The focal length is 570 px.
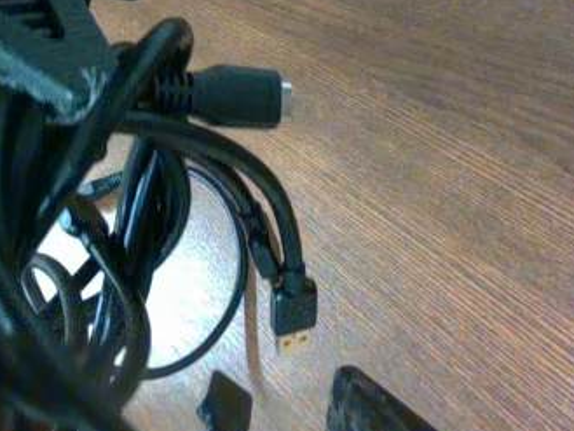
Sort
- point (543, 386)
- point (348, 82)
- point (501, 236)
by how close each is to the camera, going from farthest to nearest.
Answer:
1. point (348, 82)
2. point (501, 236)
3. point (543, 386)

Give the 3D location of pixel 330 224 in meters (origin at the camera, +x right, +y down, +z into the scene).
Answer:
(0.022, 0.004, 0.323)

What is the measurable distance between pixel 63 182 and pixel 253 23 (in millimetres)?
332

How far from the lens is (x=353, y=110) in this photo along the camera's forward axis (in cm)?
34.0

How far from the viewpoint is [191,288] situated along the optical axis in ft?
1.15

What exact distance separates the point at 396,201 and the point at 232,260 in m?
0.10

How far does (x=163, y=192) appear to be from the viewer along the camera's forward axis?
5.97 inches

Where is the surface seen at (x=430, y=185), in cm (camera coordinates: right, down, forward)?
(7.0, -1.6, 30.5)

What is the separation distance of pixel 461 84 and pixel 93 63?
0.829 ft

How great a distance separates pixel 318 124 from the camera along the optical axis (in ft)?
1.14

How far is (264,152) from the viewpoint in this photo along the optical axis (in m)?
0.36

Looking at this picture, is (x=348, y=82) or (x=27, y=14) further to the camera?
(x=348, y=82)

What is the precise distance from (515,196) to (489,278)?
0.132 ft

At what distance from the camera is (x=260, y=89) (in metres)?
0.14

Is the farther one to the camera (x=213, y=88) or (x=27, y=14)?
(x=213, y=88)

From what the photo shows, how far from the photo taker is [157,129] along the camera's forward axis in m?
0.12

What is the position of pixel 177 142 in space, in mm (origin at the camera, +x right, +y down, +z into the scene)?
(-26, -17, 131)

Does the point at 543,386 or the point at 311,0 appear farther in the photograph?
the point at 311,0

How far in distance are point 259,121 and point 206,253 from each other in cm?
22.0

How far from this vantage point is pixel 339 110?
1.130 feet

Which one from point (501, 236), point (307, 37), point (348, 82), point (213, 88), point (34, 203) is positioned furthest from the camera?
point (307, 37)

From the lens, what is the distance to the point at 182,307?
348 millimetres

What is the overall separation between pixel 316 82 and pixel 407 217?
108 mm
